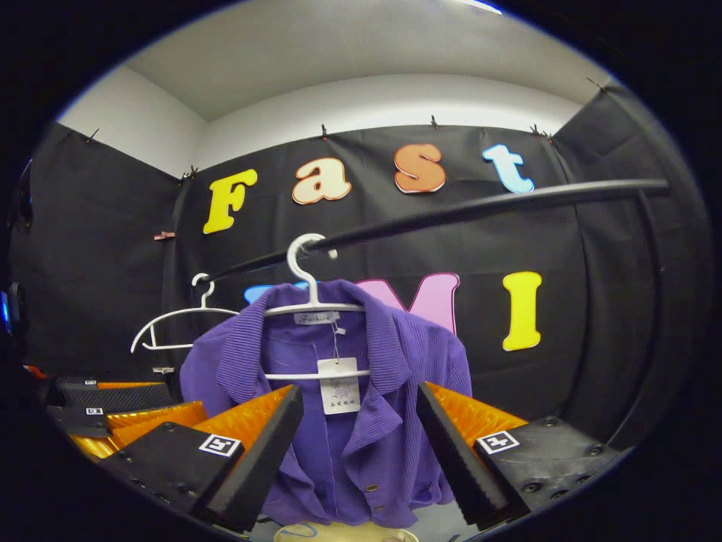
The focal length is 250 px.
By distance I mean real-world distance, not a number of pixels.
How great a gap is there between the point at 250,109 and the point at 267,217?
1.839 m

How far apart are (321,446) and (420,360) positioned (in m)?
0.181

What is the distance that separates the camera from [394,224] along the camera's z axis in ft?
0.696

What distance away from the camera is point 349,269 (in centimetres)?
74.8

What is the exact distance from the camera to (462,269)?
695 mm

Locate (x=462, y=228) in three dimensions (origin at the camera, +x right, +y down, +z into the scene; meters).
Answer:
(0.334, -0.160, 0.733)

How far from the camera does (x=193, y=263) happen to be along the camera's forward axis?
0.856 meters

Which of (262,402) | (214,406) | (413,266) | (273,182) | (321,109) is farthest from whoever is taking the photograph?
(321,109)

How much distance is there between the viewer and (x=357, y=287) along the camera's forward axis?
261mm

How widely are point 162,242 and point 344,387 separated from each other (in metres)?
1.140

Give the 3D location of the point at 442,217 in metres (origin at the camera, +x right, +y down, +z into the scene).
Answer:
(0.068, -0.050, 0.188)

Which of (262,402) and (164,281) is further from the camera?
(164,281)

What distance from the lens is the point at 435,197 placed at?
772mm

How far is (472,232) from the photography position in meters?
0.724

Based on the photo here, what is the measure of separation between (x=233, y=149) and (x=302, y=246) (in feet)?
6.031

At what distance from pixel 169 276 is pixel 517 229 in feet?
4.667

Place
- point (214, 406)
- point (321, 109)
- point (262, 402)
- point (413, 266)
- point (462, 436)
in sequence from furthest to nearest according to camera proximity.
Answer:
point (321, 109)
point (413, 266)
point (214, 406)
point (262, 402)
point (462, 436)

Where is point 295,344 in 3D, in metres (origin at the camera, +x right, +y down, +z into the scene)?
(-0.076, 0.097, 0.262)

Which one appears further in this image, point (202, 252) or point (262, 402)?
point (202, 252)

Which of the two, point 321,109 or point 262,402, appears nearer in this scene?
point 262,402

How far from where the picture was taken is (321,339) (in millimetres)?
265

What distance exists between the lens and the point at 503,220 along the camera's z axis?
720 millimetres

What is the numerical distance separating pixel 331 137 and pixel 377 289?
0.782 meters
